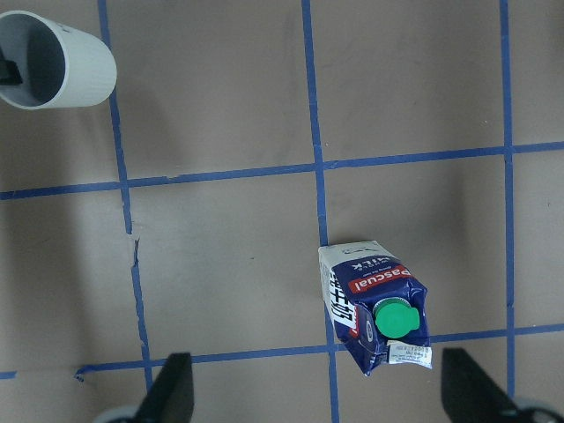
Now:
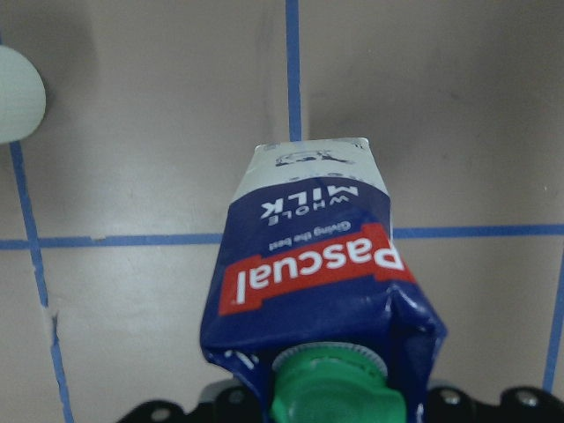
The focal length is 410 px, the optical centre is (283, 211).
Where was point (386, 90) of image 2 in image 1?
[371, 60]
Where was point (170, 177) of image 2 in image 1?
[225, 128]
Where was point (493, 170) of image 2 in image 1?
[448, 111]
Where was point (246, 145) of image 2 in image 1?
[278, 103]
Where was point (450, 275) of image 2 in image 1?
[428, 189]
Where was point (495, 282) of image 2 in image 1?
[460, 193]
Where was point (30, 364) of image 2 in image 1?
[114, 285]
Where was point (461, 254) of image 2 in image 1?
[433, 173]
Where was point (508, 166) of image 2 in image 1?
[458, 107]
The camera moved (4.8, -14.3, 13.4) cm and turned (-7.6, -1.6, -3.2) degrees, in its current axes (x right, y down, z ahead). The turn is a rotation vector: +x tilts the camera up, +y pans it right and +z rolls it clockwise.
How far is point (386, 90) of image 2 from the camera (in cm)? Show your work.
Same point in image 1: (371, 60)
Lens distortion: small
With the camera's turn undone = (371, 60) rotated by (7.6, 1.6, 3.2) degrees = (399, -1)
Parallax in y = -1 - 90 = -91 px
Pixels from centre = -1 - 211 = -212 px
Depth = (focal length * move down - pixels from centre * move ahead) / parallax = (410 * (-14.3) - (-212) * 13.4) / (-91) = (-5863 - (-2840.8)) / (-91) = -3022.2 / (-91) = 33.2 cm
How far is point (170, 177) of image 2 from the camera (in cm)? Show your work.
Same point in image 1: (225, 128)
Lens distortion: small
With the camera's turn undone = (225, 128) rotated by (7.6, 1.6, 3.2) degrees = (241, 67)
Parallax in y = 67 - 177 = -110 px
Pixels from centre = 67 - 211 = -144 px
Depth = (focal length * move down - pixels from centre * move ahead) / parallax = (410 * (-14.3) - (-144) * 13.4) / (-110) = (-5863 - (-1929.6)) / (-110) = -3933.4 / (-110) = 35.8 cm
